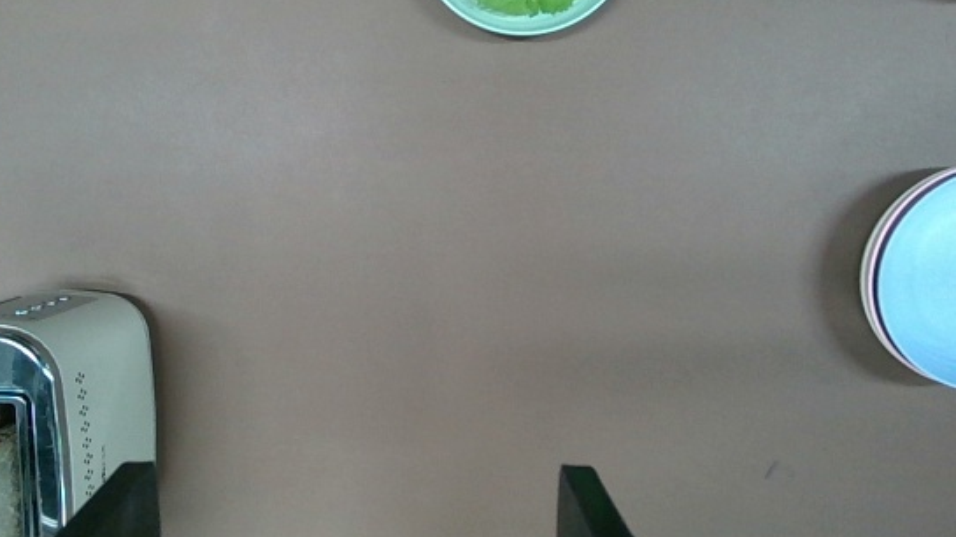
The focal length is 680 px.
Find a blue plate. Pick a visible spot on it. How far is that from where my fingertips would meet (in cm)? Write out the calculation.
Where the fingertips would meet: pixel (357, 507), depth ≈ 16.4 cm
Blue plate: pixel (925, 281), depth ≈ 59.0 cm
Ahead = object depth - fingertip depth = 59.0 - 16.4 = 42.6 cm
Right of the fingertips ≈ 47.1 cm
Down from the fingertips ≈ -3.4 cm
Straight-line distance = √(ahead² + right² + down²) = √(42.6² + 47.1² + (-3.4)²) = 63.6 cm
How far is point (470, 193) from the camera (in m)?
0.630
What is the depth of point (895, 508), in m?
0.633
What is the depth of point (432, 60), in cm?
62.0
